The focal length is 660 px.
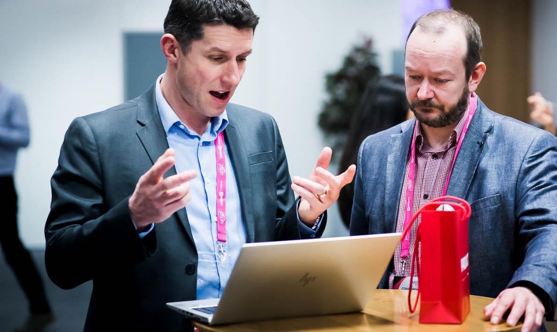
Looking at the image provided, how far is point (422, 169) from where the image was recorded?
7.88ft

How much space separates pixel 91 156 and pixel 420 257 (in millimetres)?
1062

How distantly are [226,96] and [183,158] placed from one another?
0.83 ft

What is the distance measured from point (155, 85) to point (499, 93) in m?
5.79

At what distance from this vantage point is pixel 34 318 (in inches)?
193

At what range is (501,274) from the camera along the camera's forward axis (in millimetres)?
2229

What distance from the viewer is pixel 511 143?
228 cm

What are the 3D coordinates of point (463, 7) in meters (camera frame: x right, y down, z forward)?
(1.97, -1.69, 7.04)

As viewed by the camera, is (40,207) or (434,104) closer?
(434,104)

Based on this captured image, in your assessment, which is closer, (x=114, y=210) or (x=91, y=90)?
(x=114, y=210)

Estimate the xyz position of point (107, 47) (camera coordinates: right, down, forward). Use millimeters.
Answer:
(-1274, -882, 4914)

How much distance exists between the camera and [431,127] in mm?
2314

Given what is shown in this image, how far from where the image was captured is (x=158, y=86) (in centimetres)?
233

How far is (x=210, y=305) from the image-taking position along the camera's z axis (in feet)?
5.92

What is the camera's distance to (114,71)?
16.1 ft

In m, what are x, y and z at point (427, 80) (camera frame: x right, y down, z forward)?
(0.51, -0.29, 2.24)

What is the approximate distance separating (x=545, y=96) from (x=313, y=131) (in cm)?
264

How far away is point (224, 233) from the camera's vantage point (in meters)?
2.14

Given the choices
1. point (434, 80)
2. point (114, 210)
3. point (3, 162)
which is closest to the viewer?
point (114, 210)

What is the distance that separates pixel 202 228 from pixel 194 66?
1.74ft

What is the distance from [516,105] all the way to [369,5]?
2228mm

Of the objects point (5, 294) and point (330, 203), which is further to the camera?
point (5, 294)

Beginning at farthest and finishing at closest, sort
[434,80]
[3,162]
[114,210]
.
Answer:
[3,162] > [434,80] > [114,210]
